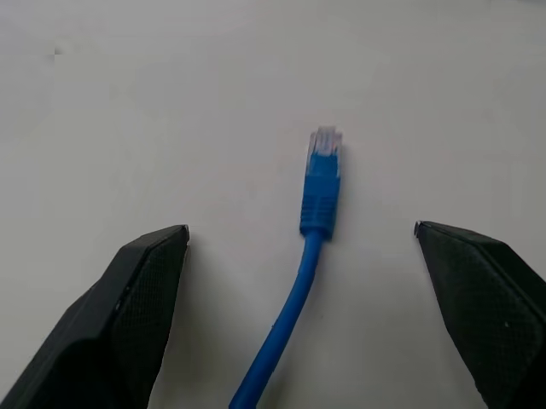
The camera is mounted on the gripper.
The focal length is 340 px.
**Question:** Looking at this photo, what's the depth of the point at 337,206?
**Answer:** ~113 millimetres.

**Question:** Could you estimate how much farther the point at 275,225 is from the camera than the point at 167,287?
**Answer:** ~30 millimetres.

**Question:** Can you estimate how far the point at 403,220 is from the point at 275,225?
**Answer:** ~41 millimetres.

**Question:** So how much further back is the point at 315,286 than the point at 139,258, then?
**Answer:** ~28 millimetres.

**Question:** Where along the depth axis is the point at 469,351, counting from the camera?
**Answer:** ~74 millimetres.

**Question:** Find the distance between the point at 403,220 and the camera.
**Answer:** ~109 millimetres.

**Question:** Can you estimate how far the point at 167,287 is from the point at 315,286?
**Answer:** ~42 millimetres.

